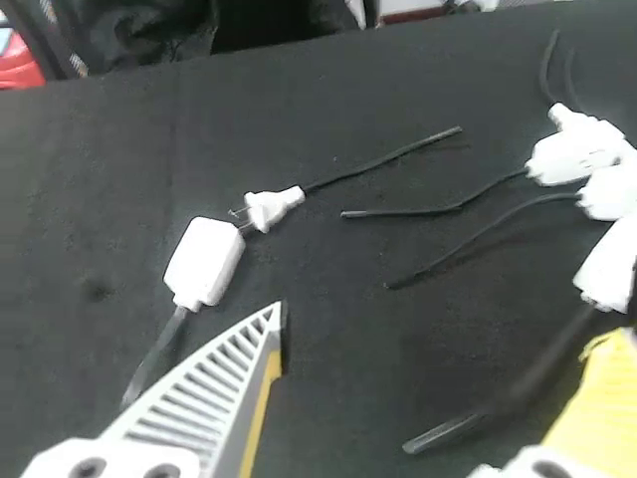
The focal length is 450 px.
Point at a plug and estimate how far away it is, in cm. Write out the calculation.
Pixel: (209, 251)
Edges: (182, 306), (224, 221)
Size in pixels = √((224 − 182)² + (306 − 221)²) = 95 px
Actual size ≈ 6.1 cm
Depth = focal length × actual size / size in pixels = 450 × 6.1 / 95 = 28.9 cm
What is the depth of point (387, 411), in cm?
23.4
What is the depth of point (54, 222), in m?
0.339
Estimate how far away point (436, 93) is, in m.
0.385
